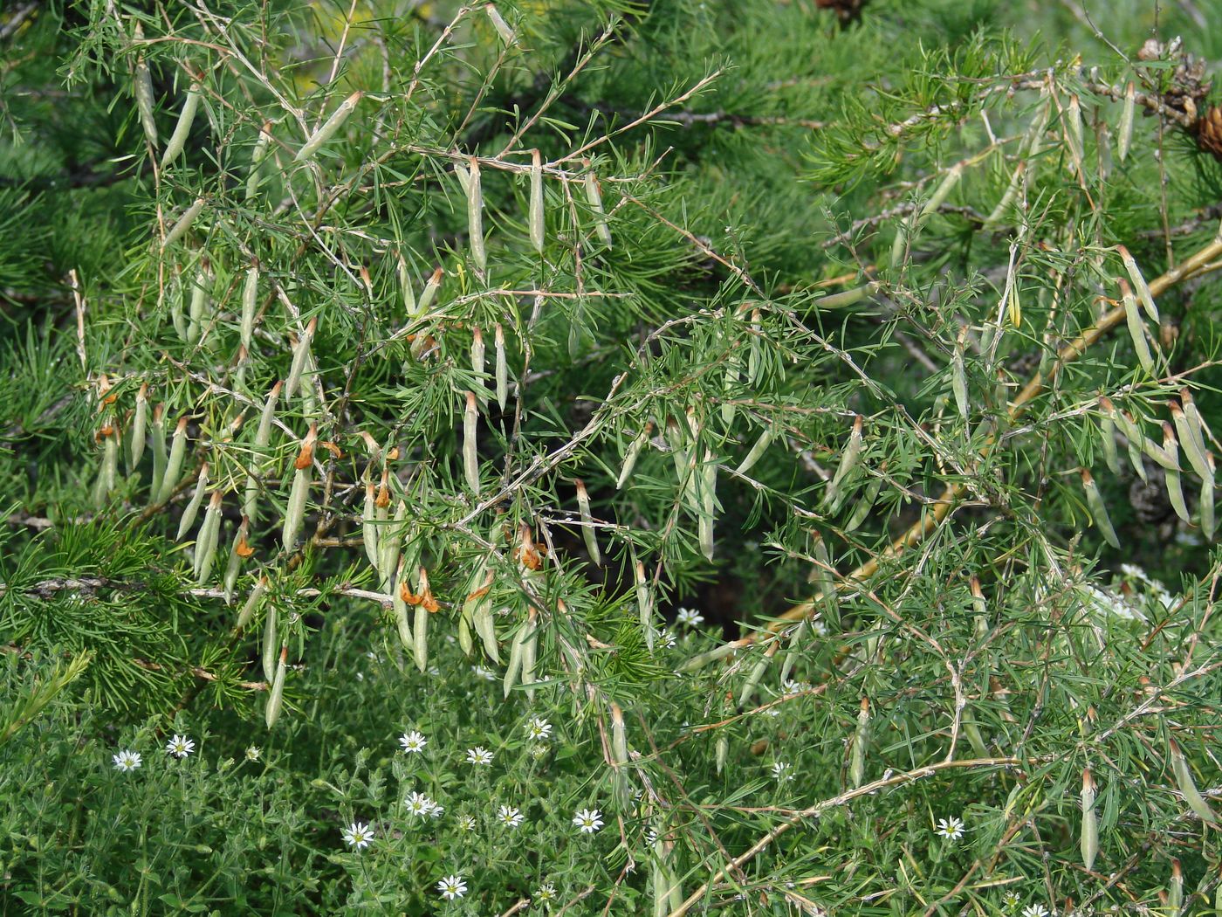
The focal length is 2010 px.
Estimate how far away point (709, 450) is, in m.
0.518
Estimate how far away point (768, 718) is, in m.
0.634
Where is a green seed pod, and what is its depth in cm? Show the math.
Position in the image: (144, 93)
Edge pixels: (136, 24), (150, 146)
Size in the image = √((150 - 136)² + (146 - 24)²) = 123 px
Physical size ≈ 3.4 cm
Distance from the camera = focal length · physical size / size in the image = 2010 · 3.4 / 123 = 55.6 cm
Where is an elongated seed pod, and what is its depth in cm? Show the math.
Position in the image: (298, 491)
Edge pixels: (286, 549), (312, 424)
Size in the image = √((312 - 286)² + (549 - 424)²) = 128 px
Physical size ≈ 3.3 cm
Distance from the camera = focal length · physical size / size in the image = 2010 · 3.3 / 128 = 51.8 cm
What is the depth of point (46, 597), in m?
0.580
